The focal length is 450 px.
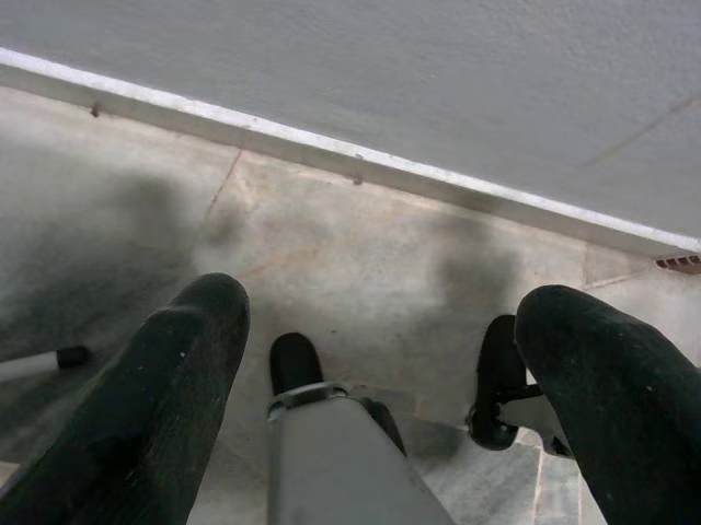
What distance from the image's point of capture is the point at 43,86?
0.560 m

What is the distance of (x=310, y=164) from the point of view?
62.6 cm

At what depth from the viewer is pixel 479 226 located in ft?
2.166

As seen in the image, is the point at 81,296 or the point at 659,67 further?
the point at 81,296

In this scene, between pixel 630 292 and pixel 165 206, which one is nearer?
pixel 165 206

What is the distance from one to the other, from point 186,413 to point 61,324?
2.072 ft

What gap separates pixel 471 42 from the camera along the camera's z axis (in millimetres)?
306

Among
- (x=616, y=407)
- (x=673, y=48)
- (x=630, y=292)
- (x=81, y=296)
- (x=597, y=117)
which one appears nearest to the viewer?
(x=616, y=407)

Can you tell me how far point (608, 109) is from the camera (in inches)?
13.70

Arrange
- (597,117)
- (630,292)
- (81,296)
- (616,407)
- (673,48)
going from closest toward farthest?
1. (616,407)
2. (673,48)
3. (597,117)
4. (81,296)
5. (630,292)

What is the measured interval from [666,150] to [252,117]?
43.0cm

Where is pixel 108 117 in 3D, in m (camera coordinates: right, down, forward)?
(-0.334, -0.194, 0.605)

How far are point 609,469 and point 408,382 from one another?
579mm

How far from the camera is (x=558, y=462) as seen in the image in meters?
0.644

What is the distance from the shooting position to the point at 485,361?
25.04 inches

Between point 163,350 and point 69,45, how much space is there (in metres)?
0.527

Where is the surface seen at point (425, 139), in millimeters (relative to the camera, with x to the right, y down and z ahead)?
(79, -130, 481)

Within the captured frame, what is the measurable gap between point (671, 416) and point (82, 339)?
2.183ft

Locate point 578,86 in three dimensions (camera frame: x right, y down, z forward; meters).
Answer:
(0.169, -0.129, 0.328)

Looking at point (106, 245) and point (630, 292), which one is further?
point (630, 292)

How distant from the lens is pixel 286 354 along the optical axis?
596 millimetres

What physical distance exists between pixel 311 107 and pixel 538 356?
42.5 cm

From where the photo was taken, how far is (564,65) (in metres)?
0.307
